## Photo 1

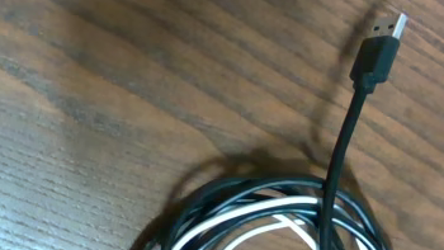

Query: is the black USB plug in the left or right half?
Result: Right
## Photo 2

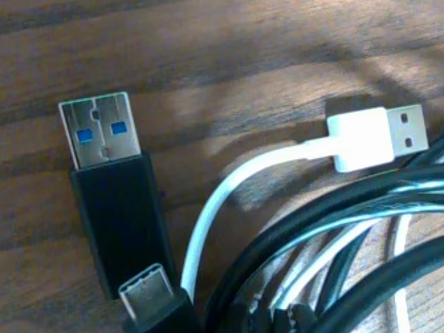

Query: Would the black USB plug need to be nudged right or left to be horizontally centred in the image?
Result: Right
